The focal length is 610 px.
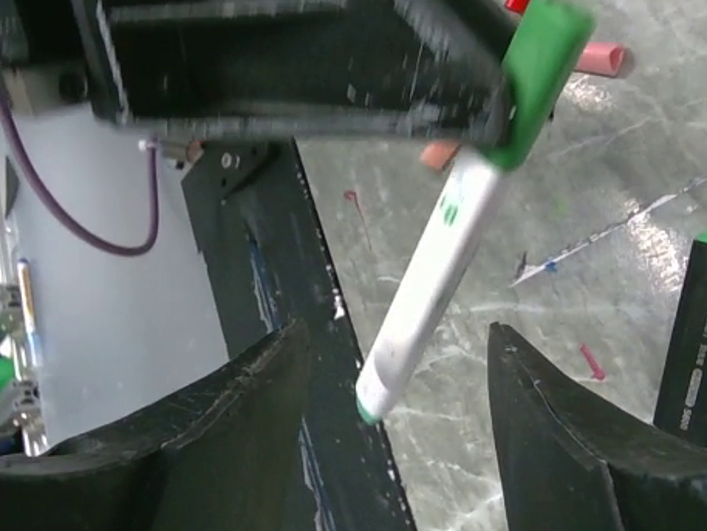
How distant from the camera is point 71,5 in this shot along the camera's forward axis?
0.134 meters

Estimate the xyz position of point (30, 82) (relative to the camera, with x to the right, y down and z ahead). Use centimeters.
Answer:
(-6.4, -3.7, 12.8)

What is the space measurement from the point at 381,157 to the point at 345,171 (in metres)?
0.029

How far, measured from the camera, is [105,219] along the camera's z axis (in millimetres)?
599

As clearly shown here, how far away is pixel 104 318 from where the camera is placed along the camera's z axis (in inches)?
23.45

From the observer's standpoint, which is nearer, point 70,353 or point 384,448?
point 384,448

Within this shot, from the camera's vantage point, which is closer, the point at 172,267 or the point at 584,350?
the point at 584,350

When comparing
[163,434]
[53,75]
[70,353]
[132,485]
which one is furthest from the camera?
[70,353]

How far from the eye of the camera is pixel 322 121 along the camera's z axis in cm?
12.4

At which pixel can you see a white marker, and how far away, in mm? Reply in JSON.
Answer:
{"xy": [429, 265], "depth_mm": 134}

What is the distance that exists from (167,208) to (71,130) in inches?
9.26

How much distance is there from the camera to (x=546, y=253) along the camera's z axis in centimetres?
26.5

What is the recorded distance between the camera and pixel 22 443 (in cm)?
79.0

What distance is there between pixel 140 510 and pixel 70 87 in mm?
100

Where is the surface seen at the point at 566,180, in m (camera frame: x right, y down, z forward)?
(0.094, -0.037, 0.259)

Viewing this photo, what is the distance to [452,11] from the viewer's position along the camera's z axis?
0.105 meters

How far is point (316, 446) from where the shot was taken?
0.371 meters

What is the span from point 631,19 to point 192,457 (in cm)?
24.3
